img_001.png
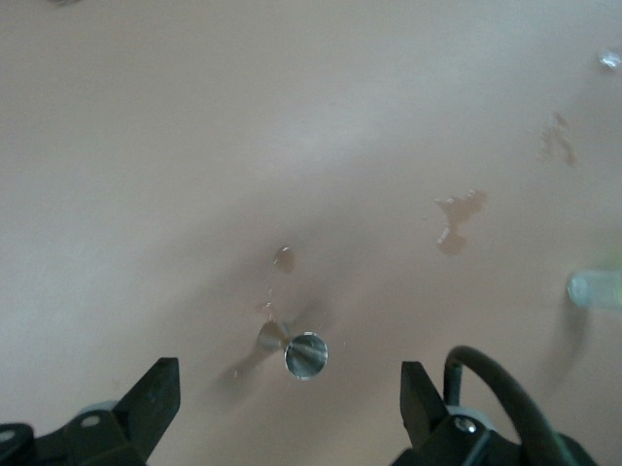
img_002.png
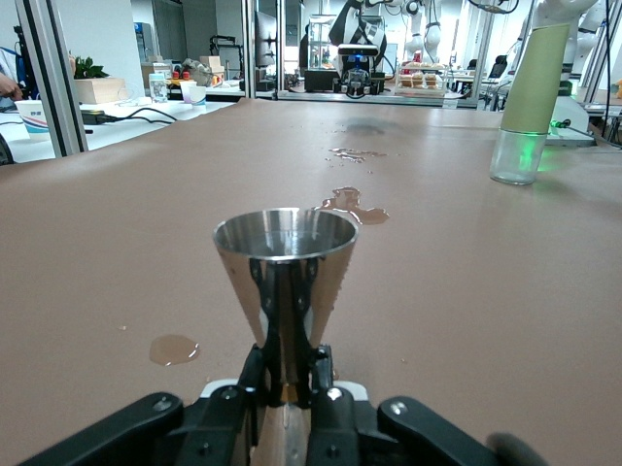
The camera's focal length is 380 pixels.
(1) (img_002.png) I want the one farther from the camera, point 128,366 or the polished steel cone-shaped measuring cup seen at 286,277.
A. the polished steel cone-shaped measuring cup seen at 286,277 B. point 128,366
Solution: B
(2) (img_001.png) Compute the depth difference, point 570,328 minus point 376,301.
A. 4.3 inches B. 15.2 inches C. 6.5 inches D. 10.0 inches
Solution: C
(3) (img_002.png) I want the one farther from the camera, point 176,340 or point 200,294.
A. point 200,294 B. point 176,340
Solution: A
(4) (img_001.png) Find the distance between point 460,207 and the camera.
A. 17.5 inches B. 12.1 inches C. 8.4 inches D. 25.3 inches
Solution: D
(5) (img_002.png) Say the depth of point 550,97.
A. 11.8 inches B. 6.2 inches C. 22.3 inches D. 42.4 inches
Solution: C
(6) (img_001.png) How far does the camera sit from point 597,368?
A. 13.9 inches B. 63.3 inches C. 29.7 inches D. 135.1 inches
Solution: C
